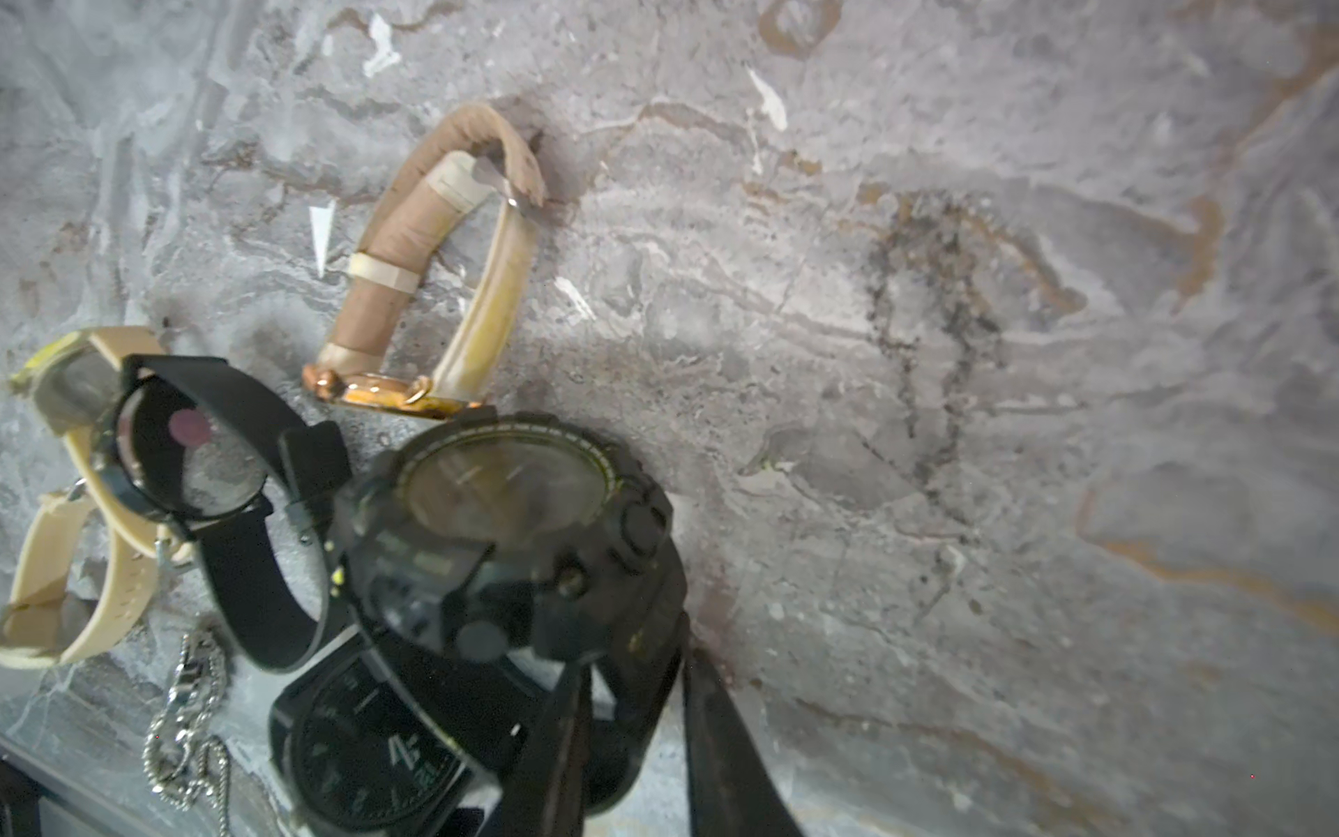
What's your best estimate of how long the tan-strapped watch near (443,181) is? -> 6.3 centimeters.
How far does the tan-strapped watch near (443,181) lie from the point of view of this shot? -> 10.8 centimeters.
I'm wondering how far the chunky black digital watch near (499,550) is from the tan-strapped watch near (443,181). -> 8.2 centimeters.
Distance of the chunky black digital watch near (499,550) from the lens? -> 7.1 centimeters.
